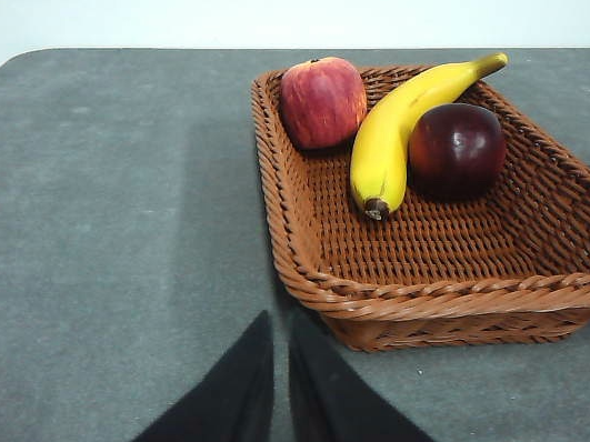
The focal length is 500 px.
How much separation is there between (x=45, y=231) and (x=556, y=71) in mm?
625

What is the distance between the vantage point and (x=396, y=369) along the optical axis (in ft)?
0.848

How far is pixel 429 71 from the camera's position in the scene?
427 millimetres

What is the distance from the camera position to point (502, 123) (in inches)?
14.83

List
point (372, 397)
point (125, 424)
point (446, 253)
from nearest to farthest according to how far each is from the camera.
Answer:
point (372, 397)
point (125, 424)
point (446, 253)

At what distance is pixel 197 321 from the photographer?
0.911 ft

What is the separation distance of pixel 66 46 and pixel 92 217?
16.86 inches

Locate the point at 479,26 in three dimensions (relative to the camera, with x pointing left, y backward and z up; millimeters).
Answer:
(-264, -724, 280)

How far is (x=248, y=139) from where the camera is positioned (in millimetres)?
465

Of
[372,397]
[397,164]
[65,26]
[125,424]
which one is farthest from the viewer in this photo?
[65,26]

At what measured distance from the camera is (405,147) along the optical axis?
0.368m

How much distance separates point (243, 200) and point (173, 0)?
40.8 cm

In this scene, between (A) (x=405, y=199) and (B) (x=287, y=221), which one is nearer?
(B) (x=287, y=221)

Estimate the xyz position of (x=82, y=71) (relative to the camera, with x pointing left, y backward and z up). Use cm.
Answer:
(25.7, -60.2, 18.1)

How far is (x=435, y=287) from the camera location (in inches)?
8.40

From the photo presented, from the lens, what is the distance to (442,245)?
1.077ft

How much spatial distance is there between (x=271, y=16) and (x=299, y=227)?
1.649 ft

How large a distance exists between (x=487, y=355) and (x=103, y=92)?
469mm

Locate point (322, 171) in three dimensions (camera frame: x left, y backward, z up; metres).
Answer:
(-0.022, -0.405, 0.040)

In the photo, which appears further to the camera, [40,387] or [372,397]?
[40,387]

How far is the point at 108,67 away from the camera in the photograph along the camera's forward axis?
2.035 ft

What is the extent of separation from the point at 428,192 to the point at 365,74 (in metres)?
0.142

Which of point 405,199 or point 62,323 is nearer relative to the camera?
point 62,323
